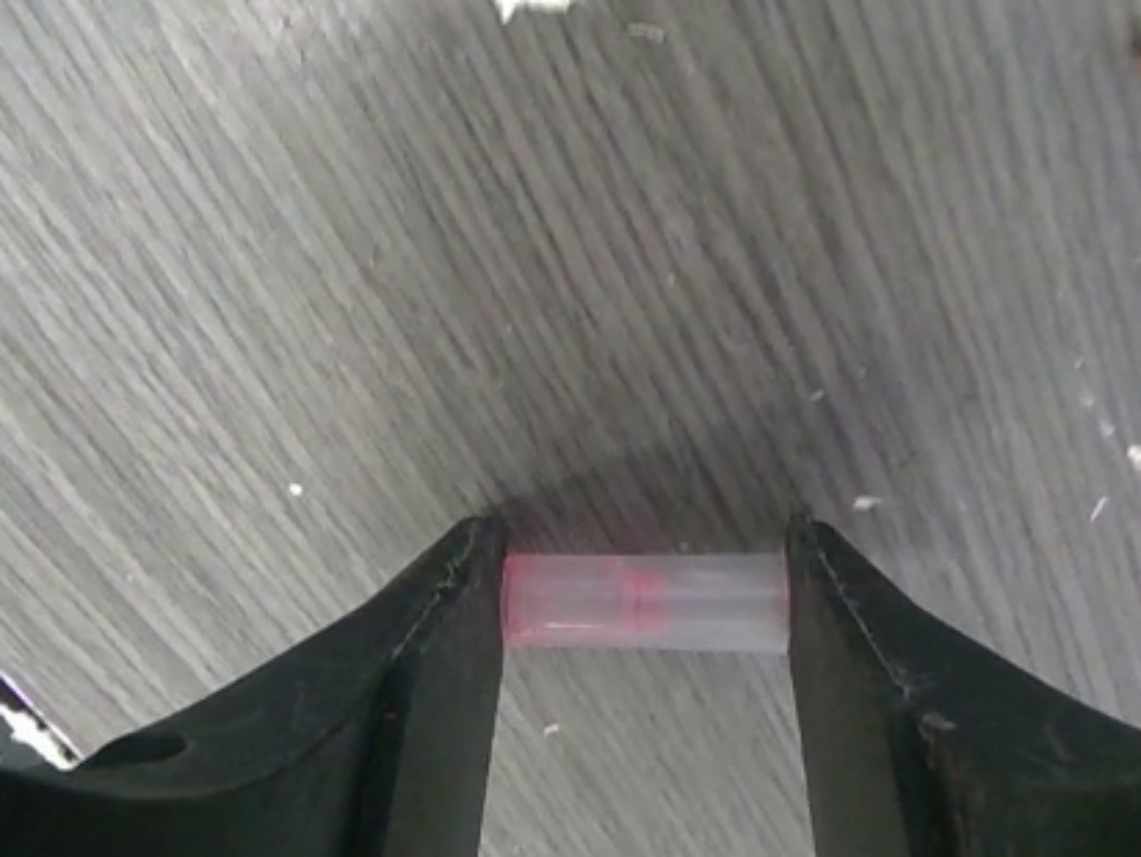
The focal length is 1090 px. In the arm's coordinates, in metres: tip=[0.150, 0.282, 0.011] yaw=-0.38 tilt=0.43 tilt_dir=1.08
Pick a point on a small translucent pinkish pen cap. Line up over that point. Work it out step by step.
Small translucent pinkish pen cap: at (689, 604)
Going straight down, the gripper lands at: (637, 526)
Gap right in the image ≈ 0.007 m
Gap up in the image ≈ -0.008 m
Image right, in the arm's axes = (cos(yaw), sin(yaw)) = (cos(-0.38), sin(-0.38)) = (0.929, -0.371)
Image up, in the arm's axes = (-sin(yaw), cos(yaw)) = (0.371, 0.929)
Move = gap right × image right + gap up × image up = 0.007 × (0.929, -0.371) + (-0.008) × (0.371, 0.929) = (0.004, -0.010) m
Goal = tip + move = (0.150, 0.282) + (0.004, -0.010) = (0.154, 0.272) m
Length of the move = √(0.004² + (-0.010)²) = 0.011 m
Lined up before moving (within 0.02 m)? 0.011 < 0.02, so yes
